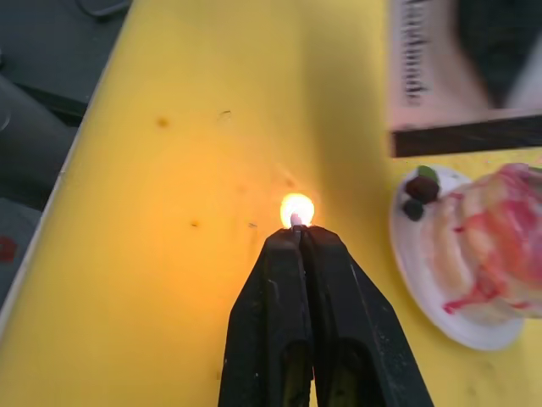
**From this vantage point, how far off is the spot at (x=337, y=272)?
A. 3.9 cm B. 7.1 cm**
B

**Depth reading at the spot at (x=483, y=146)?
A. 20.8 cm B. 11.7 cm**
B

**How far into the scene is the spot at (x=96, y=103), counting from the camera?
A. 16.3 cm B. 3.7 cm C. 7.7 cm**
A

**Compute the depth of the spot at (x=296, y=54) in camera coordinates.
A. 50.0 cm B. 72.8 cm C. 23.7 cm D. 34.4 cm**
C

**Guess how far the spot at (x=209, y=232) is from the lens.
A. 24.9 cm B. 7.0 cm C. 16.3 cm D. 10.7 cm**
C

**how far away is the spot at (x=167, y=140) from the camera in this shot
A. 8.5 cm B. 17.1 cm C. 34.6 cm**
B

